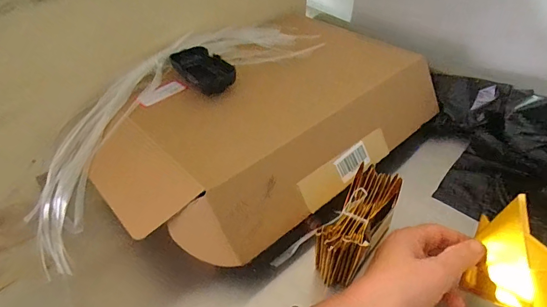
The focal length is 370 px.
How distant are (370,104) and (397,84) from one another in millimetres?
53

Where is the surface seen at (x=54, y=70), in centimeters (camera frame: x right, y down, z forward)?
(-28.0, -10.6, 47.2)

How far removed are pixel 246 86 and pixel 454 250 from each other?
0.292 metres

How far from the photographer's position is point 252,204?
0.364 m

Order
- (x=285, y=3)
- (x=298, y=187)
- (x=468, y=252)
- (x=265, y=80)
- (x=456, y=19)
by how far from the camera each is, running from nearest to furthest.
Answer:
(x=468, y=252)
(x=298, y=187)
(x=265, y=80)
(x=456, y=19)
(x=285, y=3)

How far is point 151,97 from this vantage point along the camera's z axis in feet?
1.532

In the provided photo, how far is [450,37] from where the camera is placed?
57.3cm

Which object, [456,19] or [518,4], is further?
[456,19]

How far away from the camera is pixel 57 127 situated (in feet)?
1.651

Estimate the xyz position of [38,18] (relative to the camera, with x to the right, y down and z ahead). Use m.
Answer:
(-0.267, -0.153, 0.421)

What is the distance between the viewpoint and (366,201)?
14.89 inches

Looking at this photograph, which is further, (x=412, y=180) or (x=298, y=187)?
(x=412, y=180)

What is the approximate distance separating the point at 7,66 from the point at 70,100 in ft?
0.295

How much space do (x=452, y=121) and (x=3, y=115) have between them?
0.586 metres

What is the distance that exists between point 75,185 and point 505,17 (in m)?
0.592

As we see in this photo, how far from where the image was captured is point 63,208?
44.1 centimetres

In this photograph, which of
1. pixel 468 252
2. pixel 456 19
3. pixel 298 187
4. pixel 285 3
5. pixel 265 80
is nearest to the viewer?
pixel 468 252

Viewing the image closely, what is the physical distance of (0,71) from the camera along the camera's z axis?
0.437 m

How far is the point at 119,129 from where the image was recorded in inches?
17.24

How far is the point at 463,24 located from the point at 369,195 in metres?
0.345

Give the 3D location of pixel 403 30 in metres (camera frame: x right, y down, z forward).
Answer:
(0.223, -0.211, 0.635)

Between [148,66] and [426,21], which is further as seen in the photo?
[426,21]

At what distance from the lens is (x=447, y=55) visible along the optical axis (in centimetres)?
58.7
